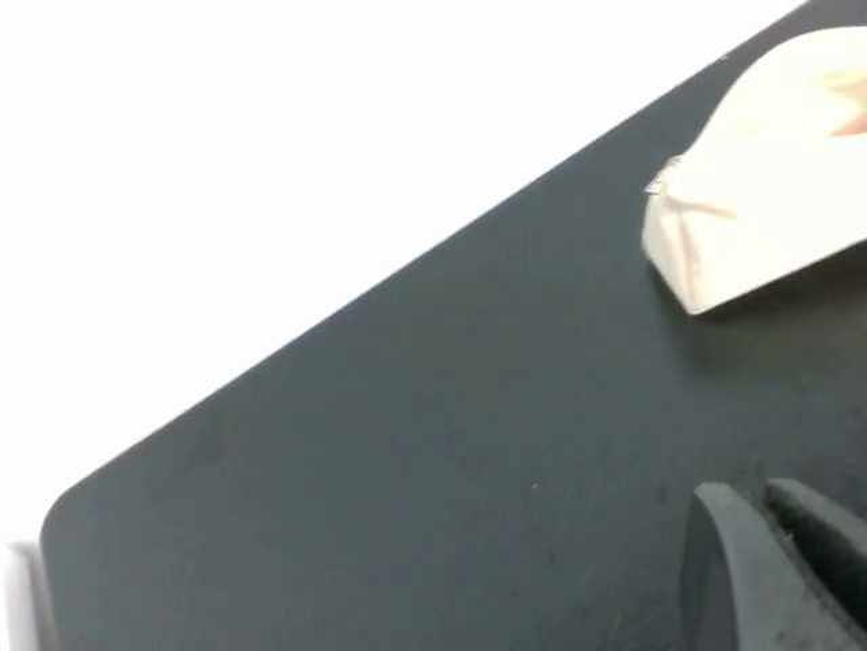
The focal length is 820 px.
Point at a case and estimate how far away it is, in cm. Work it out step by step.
Position in the image: (766, 204)
Edges: (731, 86), (811, 263)
Span in the image = √((811 - 731)² + (263 - 86)²) = 194 px
Real span ≈ 10.5 cm
Depth = focal length · real span / span in the image = 820 · 10.5 / 194 = 44.4 cm
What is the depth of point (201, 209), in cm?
56.1
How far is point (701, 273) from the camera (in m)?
0.466
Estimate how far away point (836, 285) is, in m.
0.483
